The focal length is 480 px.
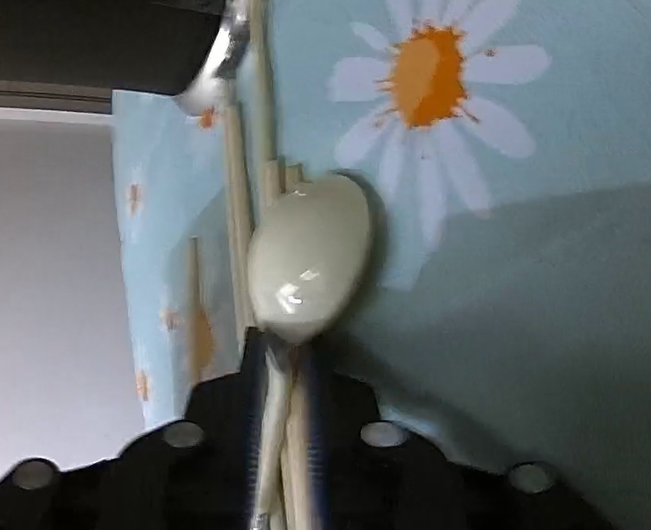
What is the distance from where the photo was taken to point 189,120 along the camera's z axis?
0.227 m

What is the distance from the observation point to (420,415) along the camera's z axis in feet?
0.343

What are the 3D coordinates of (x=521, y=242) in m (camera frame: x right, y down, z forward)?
(0.036, -0.004, 0.083)

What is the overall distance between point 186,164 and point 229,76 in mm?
62

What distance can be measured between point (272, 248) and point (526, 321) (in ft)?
0.223

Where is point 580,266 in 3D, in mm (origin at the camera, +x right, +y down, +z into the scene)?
(43, 1, 73)

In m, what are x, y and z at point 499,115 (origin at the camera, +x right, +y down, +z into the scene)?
(0.034, -0.028, 0.085)

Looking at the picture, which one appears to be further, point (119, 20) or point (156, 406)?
point (156, 406)

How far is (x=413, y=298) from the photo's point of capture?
10.6 cm

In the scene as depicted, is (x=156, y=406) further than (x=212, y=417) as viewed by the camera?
Yes

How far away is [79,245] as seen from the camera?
4.584 feet

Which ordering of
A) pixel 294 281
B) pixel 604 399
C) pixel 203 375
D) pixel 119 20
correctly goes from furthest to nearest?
pixel 203 375
pixel 119 20
pixel 294 281
pixel 604 399

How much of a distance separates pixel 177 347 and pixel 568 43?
23.0 centimetres

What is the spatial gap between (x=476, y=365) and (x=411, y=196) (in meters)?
0.040

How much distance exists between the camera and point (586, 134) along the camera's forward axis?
7.0cm

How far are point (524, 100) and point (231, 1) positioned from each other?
13.9cm

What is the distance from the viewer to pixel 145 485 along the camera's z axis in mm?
65

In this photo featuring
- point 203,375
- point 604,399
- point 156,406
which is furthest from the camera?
point 156,406

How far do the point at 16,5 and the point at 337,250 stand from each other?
147 millimetres

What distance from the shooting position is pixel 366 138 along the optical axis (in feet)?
0.386

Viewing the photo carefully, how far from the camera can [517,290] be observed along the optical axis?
0.275ft

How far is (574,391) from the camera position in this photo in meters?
0.073

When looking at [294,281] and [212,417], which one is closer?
[212,417]
